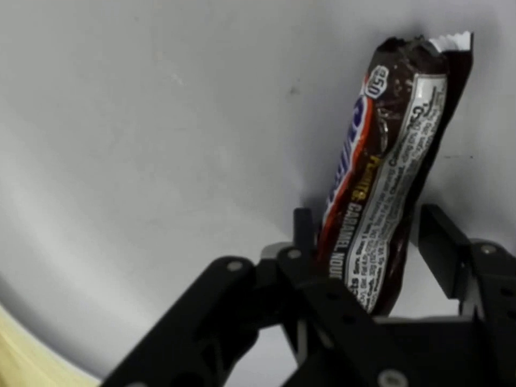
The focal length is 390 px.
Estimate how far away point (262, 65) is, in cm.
15.4
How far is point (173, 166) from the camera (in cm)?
17.3
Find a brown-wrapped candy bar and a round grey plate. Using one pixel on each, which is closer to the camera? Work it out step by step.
Brown-wrapped candy bar: at (418, 70), depth: about 12.3 cm
Round grey plate: at (149, 114), depth: about 16.6 cm
Compare the depths: 12.3 < 16.6
Closer: brown-wrapped candy bar
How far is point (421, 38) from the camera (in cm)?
14.2
